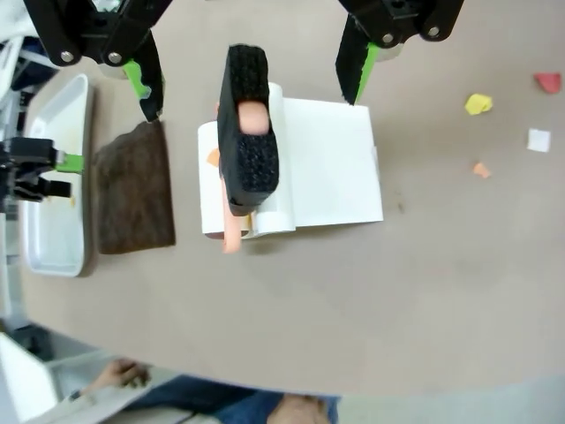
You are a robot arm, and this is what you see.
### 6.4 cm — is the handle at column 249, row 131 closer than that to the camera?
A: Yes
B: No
B: No

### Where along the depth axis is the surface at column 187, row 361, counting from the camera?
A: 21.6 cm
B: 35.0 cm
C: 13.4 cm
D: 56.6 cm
B: 35.0 cm

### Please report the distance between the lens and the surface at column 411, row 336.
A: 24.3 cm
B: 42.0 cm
A: 24.3 cm

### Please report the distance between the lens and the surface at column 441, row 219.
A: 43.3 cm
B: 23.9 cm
B: 23.9 cm

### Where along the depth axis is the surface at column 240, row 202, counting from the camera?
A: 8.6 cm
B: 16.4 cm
B: 16.4 cm

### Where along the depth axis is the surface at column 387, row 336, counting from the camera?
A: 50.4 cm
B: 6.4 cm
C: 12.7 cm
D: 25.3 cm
D: 25.3 cm

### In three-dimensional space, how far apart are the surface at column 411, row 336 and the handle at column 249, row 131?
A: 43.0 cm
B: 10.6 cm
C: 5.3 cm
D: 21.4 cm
D: 21.4 cm

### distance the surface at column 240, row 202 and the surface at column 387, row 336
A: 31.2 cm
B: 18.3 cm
B: 18.3 cm

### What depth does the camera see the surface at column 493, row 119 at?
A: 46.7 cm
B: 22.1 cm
B: 22.1 cm

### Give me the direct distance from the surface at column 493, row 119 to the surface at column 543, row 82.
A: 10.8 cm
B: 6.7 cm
B: 6.7 cm

